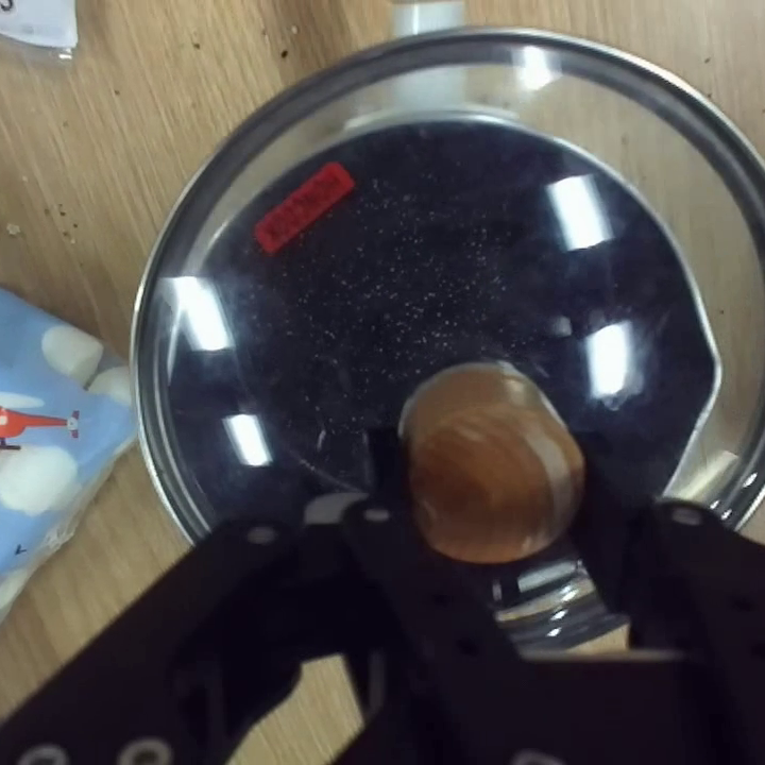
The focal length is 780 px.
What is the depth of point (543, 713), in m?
0.076
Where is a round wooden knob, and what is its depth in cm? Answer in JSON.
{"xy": [493, 453], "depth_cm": 14.3}
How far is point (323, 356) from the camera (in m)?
0.189
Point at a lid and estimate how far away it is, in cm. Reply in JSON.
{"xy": [489, 200], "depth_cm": 17.4}
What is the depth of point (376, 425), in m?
0.191
